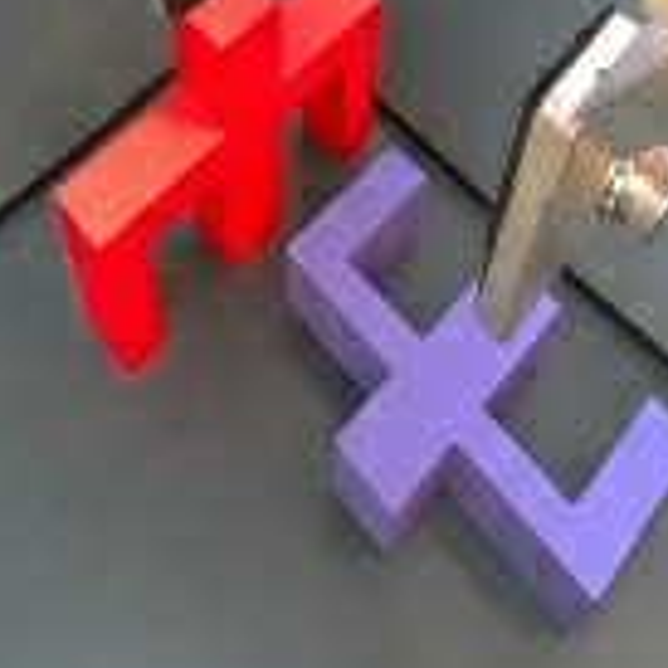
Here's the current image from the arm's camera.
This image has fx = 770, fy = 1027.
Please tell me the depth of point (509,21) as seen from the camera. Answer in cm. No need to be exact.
Depth: 36 cm.
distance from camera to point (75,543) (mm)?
Roughly 297 mm from the viewpoint.
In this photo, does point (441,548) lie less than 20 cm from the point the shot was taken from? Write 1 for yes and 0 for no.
0
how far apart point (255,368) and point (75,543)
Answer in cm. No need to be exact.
About 9 cm.
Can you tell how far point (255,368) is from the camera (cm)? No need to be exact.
I'd estimate 33 cm.
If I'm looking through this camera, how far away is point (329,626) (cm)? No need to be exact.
Maybe 29 cm.
